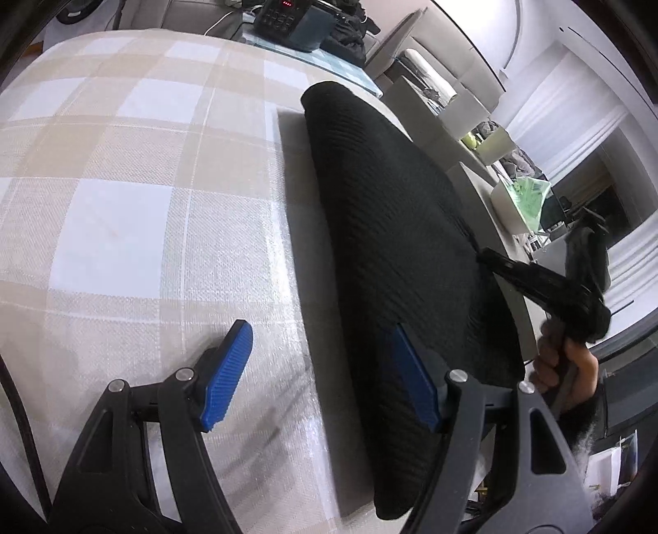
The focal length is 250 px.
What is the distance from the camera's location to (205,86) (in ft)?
0.752

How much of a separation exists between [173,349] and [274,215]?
12.5 centimetres

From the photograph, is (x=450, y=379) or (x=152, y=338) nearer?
(x=450, y=379)

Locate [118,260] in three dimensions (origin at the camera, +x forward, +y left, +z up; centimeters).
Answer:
(12.0, 12.7, 0.2)

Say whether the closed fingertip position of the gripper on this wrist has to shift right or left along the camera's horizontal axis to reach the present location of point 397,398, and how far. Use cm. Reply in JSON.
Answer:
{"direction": "right", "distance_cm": 4.3}

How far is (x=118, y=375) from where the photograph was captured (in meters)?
0.095

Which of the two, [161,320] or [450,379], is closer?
[450,379]

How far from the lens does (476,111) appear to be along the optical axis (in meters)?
0.573

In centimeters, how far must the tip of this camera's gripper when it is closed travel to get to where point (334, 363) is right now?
4.9

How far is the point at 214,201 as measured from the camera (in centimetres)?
17.4

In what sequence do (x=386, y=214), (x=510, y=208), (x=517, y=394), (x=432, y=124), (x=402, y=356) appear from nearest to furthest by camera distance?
1. (x=517, y=394)
2. (x=402, y=356)
3. (x=386, y=214)
4. (x=510, y=208)
5. (x=432, y=124)

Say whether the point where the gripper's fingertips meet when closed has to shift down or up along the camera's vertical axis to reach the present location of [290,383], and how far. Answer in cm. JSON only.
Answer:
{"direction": "down", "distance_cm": 4.0}

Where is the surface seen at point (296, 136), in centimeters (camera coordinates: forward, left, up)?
(26.6, 3.2, 14.5)

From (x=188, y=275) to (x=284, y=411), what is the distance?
101 millimetres

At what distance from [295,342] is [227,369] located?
0.074m

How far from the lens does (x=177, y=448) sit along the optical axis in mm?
44

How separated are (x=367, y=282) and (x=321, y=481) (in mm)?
137

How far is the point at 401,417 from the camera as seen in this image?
12.7cm

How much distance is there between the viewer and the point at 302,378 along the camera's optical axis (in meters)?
0.150

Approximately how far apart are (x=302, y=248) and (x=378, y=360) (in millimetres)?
101

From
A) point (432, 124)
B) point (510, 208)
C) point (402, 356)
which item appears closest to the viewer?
point (402, 356)

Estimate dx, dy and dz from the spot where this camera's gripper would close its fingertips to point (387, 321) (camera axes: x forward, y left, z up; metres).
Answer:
(0.020, -0.039, -0.001)

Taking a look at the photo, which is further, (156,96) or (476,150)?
(476,150)

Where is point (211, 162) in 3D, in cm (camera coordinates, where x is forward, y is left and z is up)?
(18.8, 9.5, 8.5)

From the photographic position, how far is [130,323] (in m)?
0.110

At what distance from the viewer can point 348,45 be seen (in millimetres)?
992

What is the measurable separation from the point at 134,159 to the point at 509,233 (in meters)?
0.675
